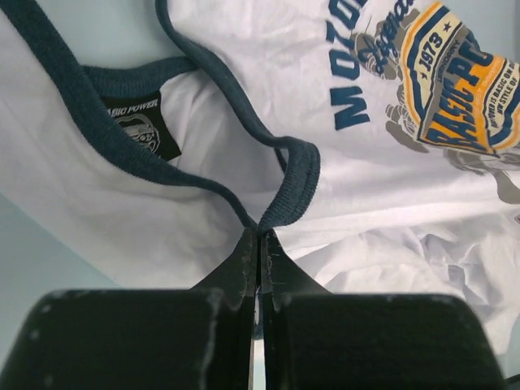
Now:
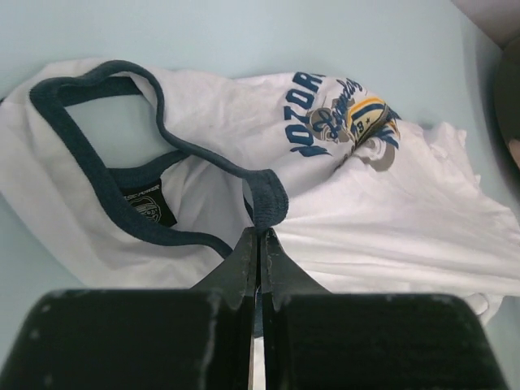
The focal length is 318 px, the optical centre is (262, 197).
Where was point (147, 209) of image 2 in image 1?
[140, 133]
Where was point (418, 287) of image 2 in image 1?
[445, 252]
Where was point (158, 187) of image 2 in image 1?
[157, 103]
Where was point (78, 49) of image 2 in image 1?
out of view
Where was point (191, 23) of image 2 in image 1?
out of view
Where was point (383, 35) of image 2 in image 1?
out of view
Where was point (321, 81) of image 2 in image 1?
out of view
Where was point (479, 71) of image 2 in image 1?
out of view
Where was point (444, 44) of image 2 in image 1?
out of view
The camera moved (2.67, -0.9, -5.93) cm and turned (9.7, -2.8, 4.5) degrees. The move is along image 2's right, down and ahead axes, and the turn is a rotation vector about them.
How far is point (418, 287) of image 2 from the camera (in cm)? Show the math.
Same point in image 1: (445, 252)
Lens distortion: small
Without the rotation = (445, 252) rotated by (-9.7, 2.8, -4.5) degrees = (481, 296)
Disparity in x = 481 - 418 = 63 px
Pixels from centre = 481 - 262 = 219 px
Depth = (focal length * move right - pixels from centre * move ahead) / disparity = (318 * 2.67 - 219 * (-5.93)) / 63 = (849.06 - (-1298.67)) / 63 = 2147.73 / 63 = 34.1 cm
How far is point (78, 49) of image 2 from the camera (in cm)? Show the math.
Same point in image 1: out of view, so can't triangulate
Depth by eye ≈ 21.9 cm
